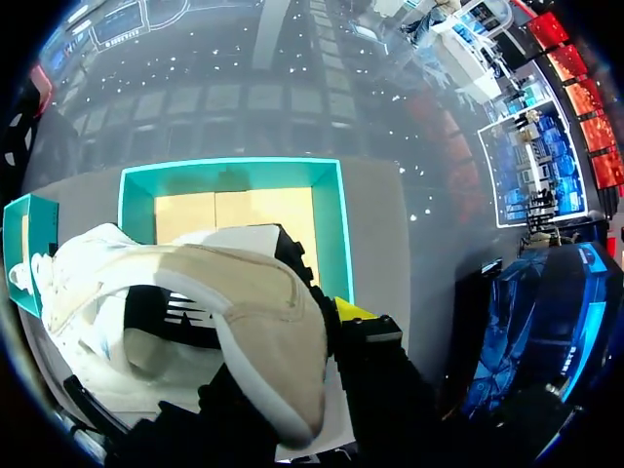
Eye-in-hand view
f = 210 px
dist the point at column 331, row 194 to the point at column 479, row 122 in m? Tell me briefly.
About 1.347m, straight-line.

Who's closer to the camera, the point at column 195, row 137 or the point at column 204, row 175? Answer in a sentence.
The point at column 204, row 175 is closest.

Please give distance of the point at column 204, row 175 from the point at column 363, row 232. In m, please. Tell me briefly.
Straight line: 0.376m.

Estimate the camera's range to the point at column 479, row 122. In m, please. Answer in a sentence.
The camera is 0.925m from the point at column 479, row 122.

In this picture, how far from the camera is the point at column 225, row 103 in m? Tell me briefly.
Estimated at 0.415m.

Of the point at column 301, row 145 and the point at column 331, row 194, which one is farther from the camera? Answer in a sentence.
The point at column 301, row 145 sits farther back.

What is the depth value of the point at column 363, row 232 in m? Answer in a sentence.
It's roughly 0.503m from the lens.

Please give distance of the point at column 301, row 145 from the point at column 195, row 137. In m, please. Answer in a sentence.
That's roughly 0.256m.

